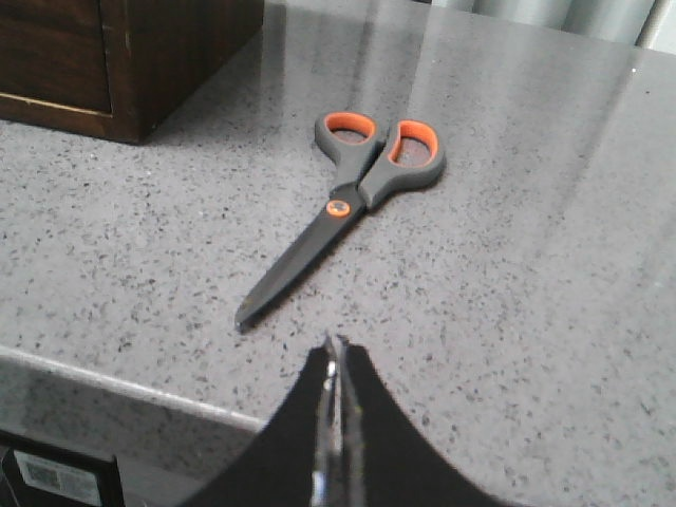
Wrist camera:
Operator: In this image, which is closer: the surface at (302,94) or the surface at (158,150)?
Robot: the surface at (158,150)
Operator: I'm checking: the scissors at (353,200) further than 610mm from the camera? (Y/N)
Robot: N
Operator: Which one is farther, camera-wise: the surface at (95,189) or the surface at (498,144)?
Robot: the surface at (498,144)
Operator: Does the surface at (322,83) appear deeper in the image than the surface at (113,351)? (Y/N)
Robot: Y
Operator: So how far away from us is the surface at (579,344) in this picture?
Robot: around 206mm
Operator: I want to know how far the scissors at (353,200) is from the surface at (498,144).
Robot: around 148mm
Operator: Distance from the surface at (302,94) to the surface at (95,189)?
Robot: around 172mm
